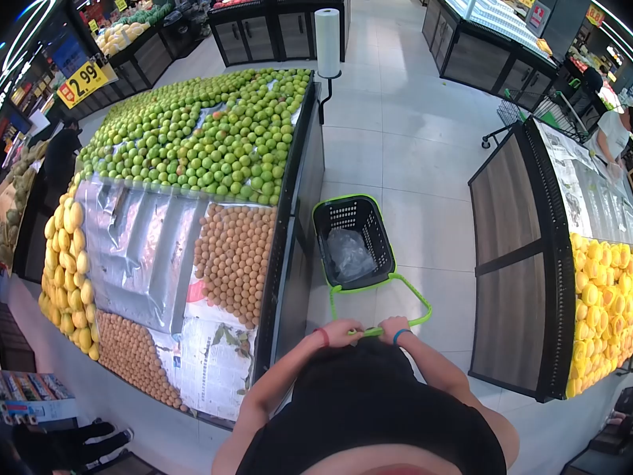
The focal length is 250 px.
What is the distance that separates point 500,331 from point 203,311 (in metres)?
1.615

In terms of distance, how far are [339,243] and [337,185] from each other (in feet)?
1.808

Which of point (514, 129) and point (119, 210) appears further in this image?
point (514, 129)

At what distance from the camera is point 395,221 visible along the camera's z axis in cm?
177.9

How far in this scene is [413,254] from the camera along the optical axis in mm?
1699

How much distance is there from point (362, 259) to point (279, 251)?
2.416 ft

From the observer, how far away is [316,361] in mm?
691

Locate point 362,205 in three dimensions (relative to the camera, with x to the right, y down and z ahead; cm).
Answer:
(28.1, -19.3, 146.2)

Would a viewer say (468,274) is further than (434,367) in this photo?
Yes

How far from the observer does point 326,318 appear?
1.548 m

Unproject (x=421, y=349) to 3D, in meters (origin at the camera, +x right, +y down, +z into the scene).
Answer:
(0.279, 0.299, 0.561)

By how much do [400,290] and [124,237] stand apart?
5.317 ft

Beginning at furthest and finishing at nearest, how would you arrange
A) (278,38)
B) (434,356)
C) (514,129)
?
(278,38) → (514,129) → (434,356)

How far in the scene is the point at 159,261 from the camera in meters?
0.669

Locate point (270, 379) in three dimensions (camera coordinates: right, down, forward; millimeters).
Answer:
(-101, 309, 465)

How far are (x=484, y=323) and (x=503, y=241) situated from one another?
1.925 ft

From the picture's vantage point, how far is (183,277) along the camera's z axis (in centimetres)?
69.5

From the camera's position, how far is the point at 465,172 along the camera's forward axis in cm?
189.8

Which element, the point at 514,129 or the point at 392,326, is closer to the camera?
the point at 392,326

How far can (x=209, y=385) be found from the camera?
0.615 meters

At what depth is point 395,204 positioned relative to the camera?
5.951ft

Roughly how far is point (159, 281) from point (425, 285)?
1647mm

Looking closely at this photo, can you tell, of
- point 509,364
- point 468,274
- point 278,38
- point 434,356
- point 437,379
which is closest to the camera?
point 437,379
